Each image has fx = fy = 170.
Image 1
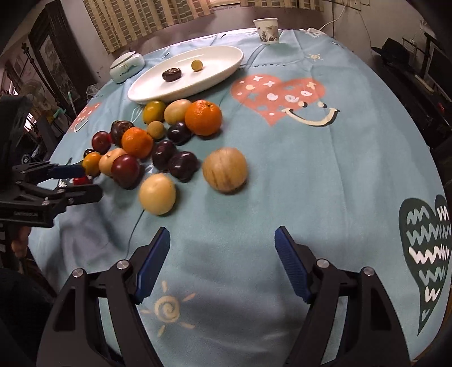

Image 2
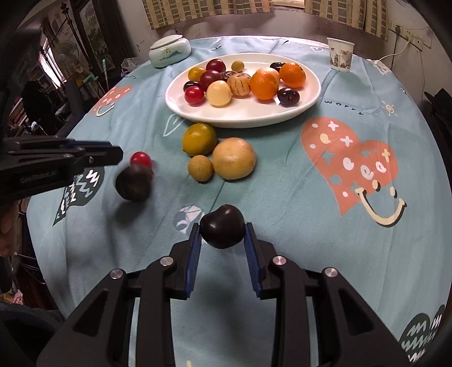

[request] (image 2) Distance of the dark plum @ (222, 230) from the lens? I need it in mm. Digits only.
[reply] 108
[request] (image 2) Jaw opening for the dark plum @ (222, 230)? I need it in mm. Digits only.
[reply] 31
